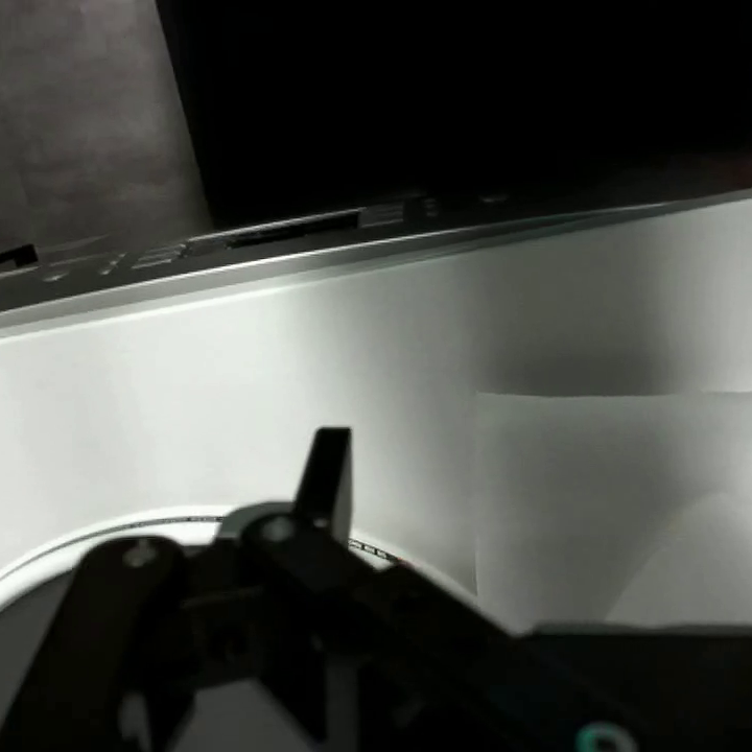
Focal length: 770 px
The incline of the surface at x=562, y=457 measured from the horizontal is 3 deg.
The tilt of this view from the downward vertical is 17 deg.
